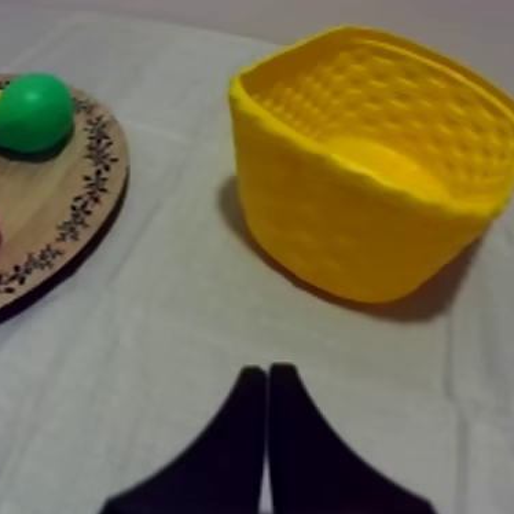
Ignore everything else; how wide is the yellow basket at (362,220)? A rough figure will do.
6 in
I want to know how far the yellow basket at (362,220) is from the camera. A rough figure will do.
11 in
